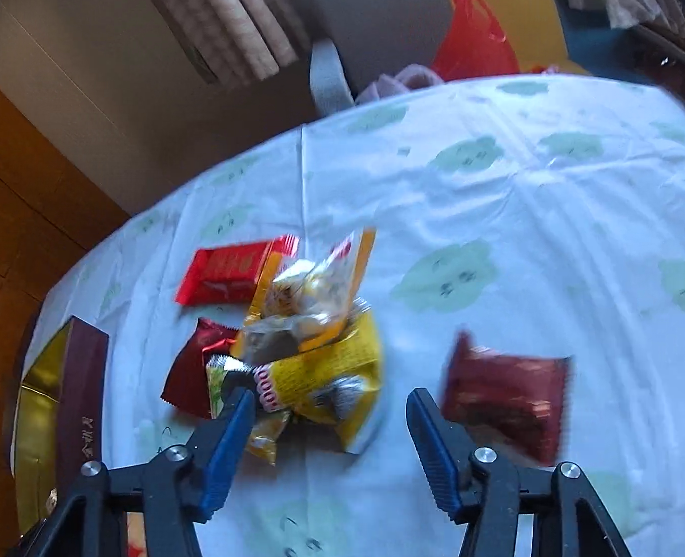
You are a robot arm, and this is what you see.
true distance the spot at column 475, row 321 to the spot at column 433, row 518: 4.1 inches
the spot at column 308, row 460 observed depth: 5.7 inches
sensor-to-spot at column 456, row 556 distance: 3.6 inches
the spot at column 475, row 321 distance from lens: 6.2 inches
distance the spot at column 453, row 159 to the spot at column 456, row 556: 10.5 inches
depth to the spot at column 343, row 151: 11.4 inches
